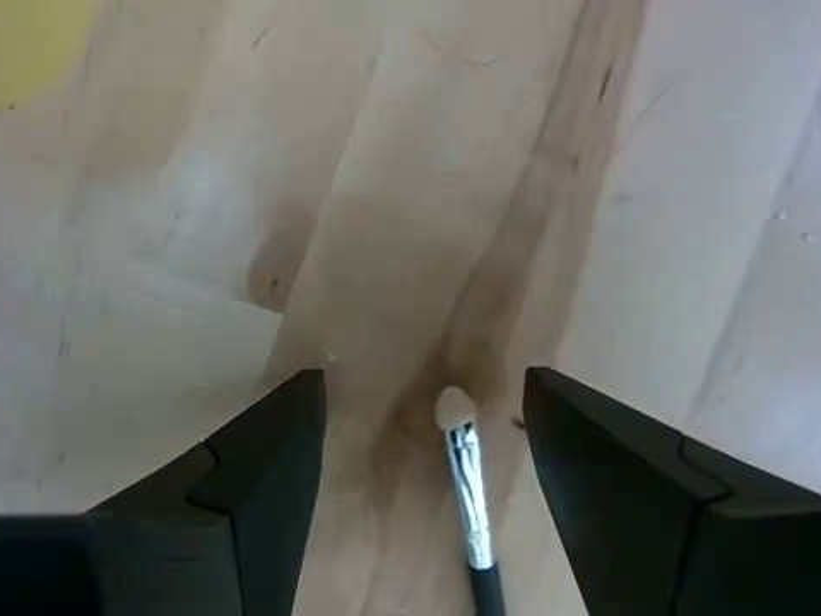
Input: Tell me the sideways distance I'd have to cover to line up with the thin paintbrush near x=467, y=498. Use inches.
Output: Right 0.3 inches
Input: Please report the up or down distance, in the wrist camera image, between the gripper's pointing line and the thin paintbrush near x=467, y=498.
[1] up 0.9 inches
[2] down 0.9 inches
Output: 2
